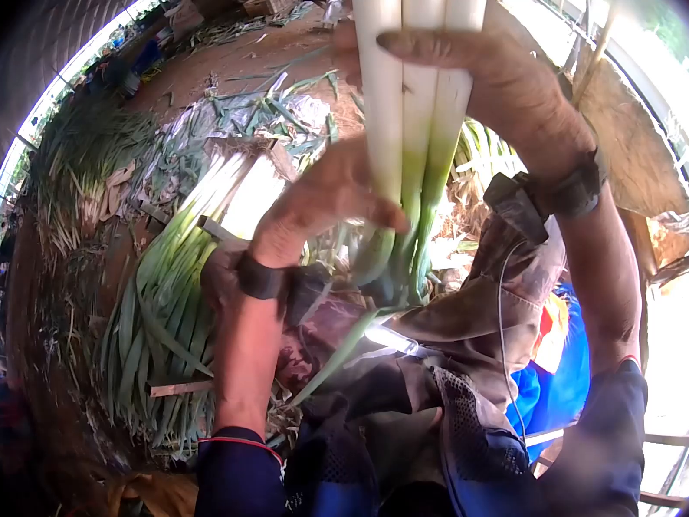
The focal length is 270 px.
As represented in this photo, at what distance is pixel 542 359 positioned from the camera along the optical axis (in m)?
0.58

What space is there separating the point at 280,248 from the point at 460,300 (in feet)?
1.04

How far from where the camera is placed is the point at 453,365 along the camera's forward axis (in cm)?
41.0

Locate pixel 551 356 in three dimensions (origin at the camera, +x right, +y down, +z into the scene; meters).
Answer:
(0.613, 0.290, 0.575)

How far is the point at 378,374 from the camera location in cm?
41.3

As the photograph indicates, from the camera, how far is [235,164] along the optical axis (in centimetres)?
69.3

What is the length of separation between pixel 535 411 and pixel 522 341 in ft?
1.61

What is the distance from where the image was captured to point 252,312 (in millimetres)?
261

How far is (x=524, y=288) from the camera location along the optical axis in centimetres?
33.5

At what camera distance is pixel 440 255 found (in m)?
0.82

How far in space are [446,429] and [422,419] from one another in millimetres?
49

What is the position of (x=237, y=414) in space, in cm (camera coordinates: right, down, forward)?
(-12.5, 17.8, 25.0)

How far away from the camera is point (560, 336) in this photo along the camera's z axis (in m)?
0.59

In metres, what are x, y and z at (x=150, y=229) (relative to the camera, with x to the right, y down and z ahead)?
(-0.539, -0.083, 0.593)

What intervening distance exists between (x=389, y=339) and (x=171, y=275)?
1.582ft

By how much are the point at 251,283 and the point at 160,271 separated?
1.420 ft

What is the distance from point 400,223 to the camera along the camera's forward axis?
0.665 ft
